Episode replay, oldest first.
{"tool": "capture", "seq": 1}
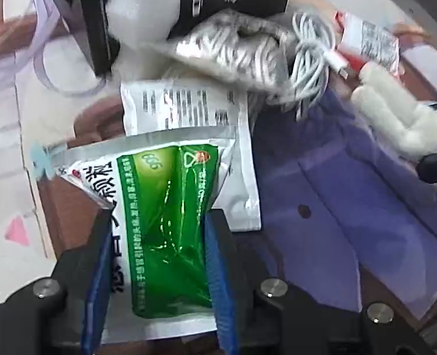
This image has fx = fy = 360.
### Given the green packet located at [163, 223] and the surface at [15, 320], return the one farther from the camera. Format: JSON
{"result": "green packet located at [163, 223]"}

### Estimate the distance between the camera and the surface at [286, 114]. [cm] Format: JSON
{"result_cm": 22.7}

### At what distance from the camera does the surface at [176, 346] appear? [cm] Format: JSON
{"result_cm": 15.0}

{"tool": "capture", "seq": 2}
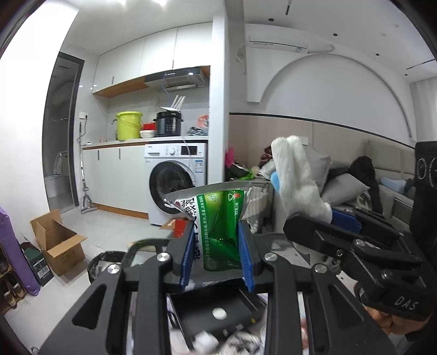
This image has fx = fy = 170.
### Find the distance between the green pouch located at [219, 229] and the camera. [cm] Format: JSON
{"result_cm": 11.0}

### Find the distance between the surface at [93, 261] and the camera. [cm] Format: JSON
{"result_cm": 55.6}

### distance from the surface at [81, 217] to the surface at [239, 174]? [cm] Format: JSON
{"result_cm": 199.9}

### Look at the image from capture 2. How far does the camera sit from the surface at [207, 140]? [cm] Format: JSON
{"result_cm": 147.1}

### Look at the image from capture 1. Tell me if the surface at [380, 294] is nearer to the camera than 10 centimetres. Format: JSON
{"result": false}

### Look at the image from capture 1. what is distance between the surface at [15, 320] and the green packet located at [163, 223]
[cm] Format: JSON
{"result_cm": 6.0}

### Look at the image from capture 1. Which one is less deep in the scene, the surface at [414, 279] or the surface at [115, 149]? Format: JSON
{"result": "surface at [115, 149]"}

